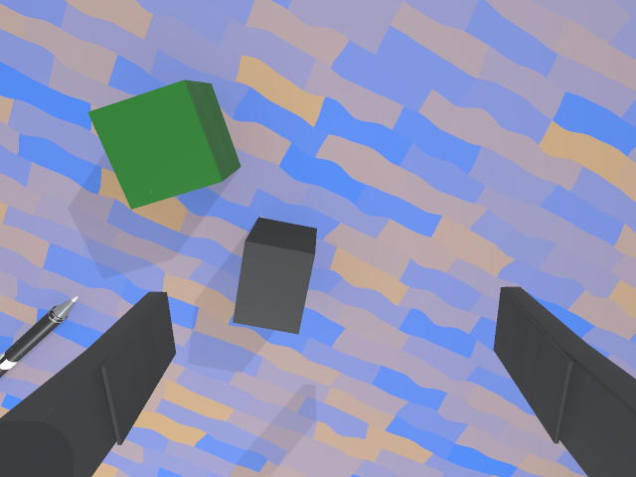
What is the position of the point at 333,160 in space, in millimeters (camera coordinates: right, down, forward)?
(6, -30, 165)

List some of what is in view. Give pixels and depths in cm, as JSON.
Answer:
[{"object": "cube", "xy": [166, 141], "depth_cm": 13.3}, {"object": "block", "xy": [275, 275], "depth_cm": 14.8}, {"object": "pen", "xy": [35, 335], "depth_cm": 18.4}]

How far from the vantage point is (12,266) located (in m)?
0.18

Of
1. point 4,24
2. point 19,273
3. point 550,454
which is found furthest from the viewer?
point 550,454

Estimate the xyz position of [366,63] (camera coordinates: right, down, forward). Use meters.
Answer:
(0.017, -0.063, 0.154)

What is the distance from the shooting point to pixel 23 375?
0.20 m

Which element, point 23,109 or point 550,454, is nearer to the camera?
point 23,109

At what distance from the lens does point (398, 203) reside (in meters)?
0.17

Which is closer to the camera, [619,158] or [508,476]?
[619,158]

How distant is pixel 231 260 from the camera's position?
0.18 meters

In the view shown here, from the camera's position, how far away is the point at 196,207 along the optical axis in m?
0.17

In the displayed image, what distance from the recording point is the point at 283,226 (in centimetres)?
16.8

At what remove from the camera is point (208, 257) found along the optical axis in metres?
0.18

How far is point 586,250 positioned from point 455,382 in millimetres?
80

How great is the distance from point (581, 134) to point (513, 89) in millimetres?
32

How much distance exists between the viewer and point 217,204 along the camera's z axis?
6.76 inches

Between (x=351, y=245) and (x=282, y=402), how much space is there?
8.4 cm

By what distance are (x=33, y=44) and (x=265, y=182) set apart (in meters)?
0.10
